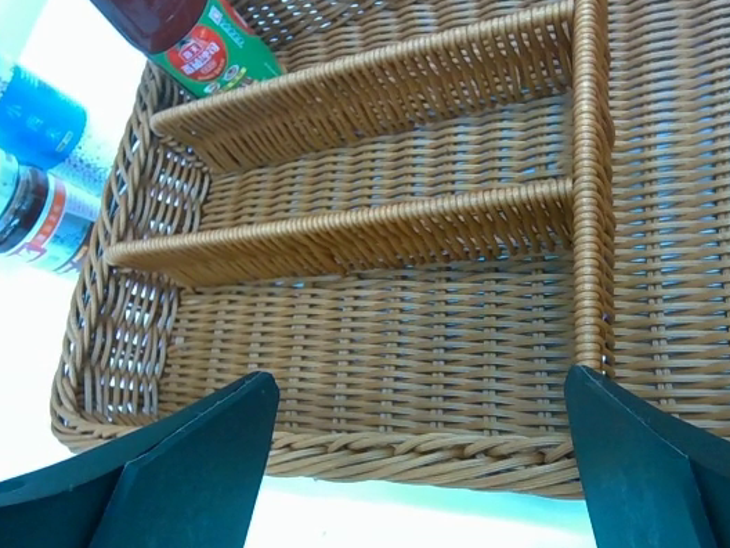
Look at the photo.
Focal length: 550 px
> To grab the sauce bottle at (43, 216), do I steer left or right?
left
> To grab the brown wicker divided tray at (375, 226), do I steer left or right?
left
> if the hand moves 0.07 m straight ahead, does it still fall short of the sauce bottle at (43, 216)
yep
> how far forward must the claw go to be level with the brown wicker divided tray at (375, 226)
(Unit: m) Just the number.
0.094
